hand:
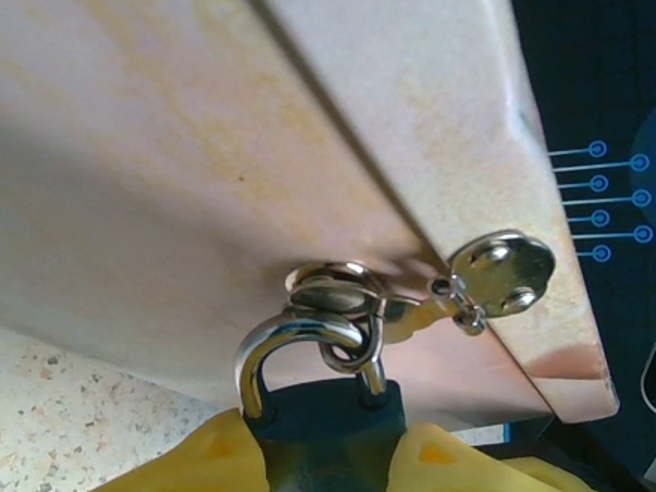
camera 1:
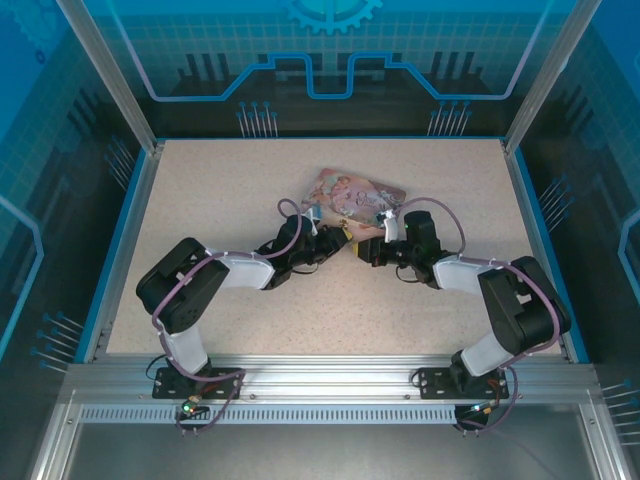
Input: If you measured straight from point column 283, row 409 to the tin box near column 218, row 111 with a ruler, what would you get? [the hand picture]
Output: 5.1 centimetres
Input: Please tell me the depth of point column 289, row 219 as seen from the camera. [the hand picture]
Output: 6.6 centimetres
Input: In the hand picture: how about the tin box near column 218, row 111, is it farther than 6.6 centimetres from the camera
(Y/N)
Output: N
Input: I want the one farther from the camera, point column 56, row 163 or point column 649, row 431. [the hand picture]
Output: point column 649, row 431
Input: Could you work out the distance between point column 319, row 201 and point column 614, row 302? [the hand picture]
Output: 61.3 centimetres
